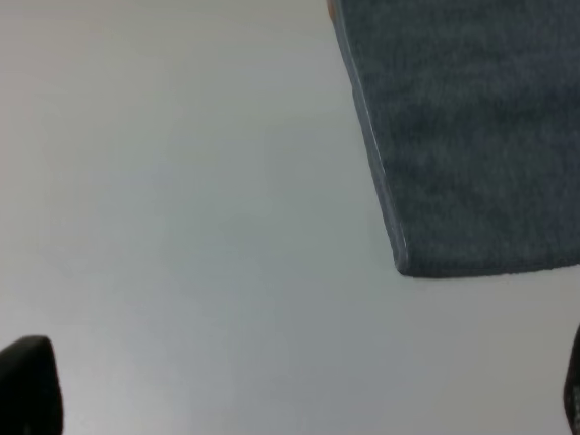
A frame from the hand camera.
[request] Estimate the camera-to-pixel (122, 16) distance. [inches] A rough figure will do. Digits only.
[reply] 19
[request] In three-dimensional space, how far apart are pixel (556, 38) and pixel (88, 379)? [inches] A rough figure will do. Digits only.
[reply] 15
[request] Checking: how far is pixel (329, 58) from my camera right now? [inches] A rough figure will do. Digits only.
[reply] 18
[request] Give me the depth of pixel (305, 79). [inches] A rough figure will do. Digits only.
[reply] 18
